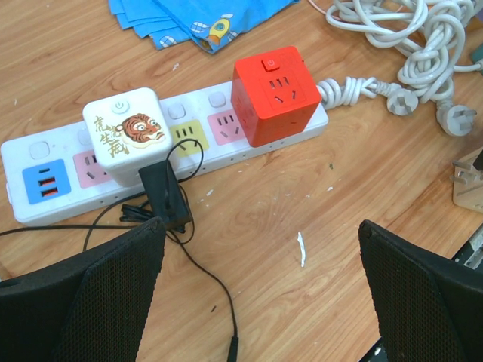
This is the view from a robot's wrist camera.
If this photo were mirrored side-to-side, on which side of centre would the tiger cube at (130, 136) be: right or left?
right
If the gripper is at the image centre, which way, left or right, must it move in the image to reach the tiger cube at (130, 136)?
left
